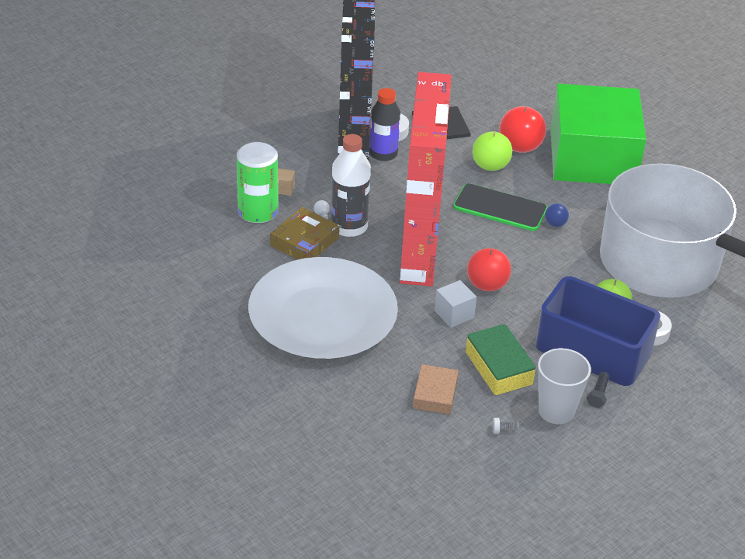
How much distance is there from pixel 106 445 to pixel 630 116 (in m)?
1.065

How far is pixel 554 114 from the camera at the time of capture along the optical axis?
2572 millimetres

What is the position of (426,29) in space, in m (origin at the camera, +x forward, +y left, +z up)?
(2.860, -0.106, 0.488)

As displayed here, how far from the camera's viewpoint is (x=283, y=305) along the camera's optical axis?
2.246 meters

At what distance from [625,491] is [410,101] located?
3.135 ft

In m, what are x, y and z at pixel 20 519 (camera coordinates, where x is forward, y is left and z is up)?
(1.922, 0.463, -0.316)

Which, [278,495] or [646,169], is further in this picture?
[646,169]

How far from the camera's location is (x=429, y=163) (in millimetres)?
2139

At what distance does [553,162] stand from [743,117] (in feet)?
1.333

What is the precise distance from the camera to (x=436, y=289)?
7.307 ft

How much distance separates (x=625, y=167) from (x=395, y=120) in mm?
399

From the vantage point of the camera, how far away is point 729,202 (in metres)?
2.318

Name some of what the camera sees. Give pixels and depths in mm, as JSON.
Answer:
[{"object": "box", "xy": [425, 178], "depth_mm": 2157}]

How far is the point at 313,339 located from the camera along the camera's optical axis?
2192 millimetres

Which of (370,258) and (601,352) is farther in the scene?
(370,258)

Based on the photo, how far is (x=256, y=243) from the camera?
235.9cm

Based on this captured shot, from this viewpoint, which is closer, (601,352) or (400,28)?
(601,352)

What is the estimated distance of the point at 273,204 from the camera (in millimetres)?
2383
